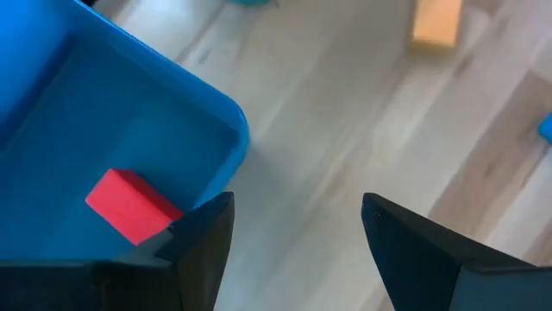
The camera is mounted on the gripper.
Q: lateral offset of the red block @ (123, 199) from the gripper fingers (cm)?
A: Left: 11.4 cm
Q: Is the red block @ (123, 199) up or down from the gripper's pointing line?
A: Down
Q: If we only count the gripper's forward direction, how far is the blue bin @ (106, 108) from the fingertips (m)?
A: 0.128 m
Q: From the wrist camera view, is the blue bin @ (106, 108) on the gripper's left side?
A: Yes
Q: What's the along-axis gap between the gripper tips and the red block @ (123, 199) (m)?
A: 0.069 m
